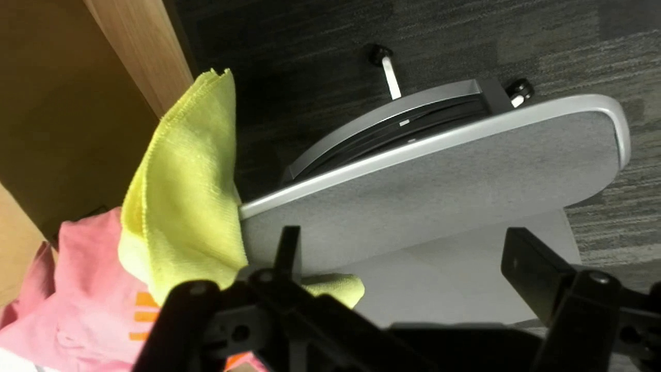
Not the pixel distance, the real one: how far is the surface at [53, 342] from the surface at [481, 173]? Approximately 329 mm.
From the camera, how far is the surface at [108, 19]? Approximately 556 mm.
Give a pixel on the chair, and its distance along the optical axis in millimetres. [439, 191], 205 mm
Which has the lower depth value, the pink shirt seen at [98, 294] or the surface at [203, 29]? The pink shirt seen at [98, 294].
